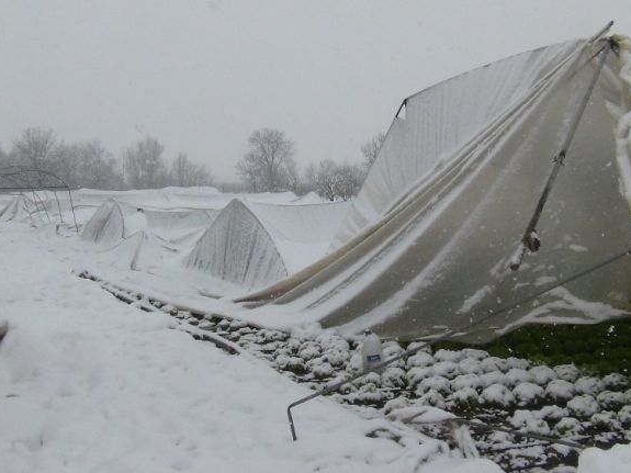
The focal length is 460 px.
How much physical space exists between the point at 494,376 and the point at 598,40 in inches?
107

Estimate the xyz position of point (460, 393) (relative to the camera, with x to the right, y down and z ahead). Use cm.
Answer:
(99, 107, 314)

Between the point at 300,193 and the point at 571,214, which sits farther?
the point at 300,193

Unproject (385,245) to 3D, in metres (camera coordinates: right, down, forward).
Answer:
(0.69, 0.09, 4.56)

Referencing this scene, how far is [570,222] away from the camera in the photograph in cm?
380

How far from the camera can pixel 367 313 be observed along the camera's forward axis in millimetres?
4599

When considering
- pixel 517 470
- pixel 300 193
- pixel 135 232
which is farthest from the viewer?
pixel 300 193

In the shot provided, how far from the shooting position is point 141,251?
11.6 m

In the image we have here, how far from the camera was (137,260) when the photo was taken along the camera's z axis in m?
11.2

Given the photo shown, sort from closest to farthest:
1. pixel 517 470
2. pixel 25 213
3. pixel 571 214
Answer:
pixel 517 470 → pixel 571 214 → pixel 25 213

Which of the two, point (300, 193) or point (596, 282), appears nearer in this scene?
point (596, 282)

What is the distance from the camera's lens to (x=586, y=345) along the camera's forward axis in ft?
12.2

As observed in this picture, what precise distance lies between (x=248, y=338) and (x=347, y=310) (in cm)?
108

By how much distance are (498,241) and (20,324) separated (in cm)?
432

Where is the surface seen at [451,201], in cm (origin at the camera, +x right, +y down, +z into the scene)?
(123, -32, 415)

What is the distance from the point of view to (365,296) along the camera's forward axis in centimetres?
458

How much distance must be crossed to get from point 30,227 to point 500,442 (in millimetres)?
24671

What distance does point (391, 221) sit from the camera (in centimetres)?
453

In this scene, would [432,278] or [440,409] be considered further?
[432,278]

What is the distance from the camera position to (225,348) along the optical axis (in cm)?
457

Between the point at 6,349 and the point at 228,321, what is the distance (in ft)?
7.66

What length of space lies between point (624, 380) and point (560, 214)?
4.50 ft

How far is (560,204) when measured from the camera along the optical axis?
382cm
